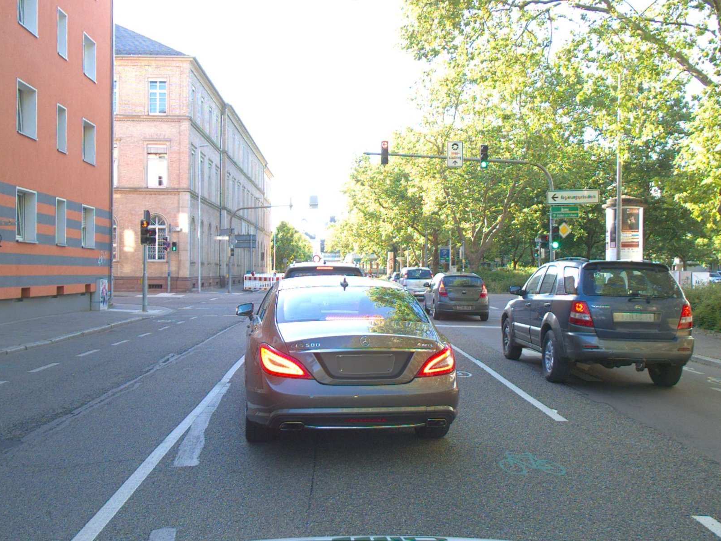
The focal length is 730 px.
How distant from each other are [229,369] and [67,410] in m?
3.29

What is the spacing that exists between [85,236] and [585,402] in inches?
819

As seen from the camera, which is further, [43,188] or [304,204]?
[304,204]

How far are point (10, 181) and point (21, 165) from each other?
2.62 feet

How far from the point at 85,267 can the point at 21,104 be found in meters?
5.95

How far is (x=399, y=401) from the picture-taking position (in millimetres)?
5608

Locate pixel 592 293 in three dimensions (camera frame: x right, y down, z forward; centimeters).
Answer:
(306, 29, 963)

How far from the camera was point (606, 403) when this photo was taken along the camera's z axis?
869 cm

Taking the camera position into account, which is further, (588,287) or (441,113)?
(441,113)

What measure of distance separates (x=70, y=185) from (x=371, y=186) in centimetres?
4997

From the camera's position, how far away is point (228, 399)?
8.75 metres

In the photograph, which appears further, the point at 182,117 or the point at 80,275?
the point at 182,117

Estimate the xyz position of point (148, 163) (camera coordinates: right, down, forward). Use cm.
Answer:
(-1288, -617, 4410)

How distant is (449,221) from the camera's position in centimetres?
5195

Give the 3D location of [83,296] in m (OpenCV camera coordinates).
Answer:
(-9.44, 0.84, 24.65)

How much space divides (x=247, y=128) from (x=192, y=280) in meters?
24.1

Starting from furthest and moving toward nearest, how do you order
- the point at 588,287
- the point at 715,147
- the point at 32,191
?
the point at 32,191
the point at 715,147
the point at 588,287

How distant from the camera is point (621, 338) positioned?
9.49m

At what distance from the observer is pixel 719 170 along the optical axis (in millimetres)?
18831

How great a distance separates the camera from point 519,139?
1779 inches

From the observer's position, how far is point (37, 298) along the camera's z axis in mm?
20820

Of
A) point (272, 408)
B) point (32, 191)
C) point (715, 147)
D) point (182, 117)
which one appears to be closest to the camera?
point (272, 408)

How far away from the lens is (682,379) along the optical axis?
33.2 feet
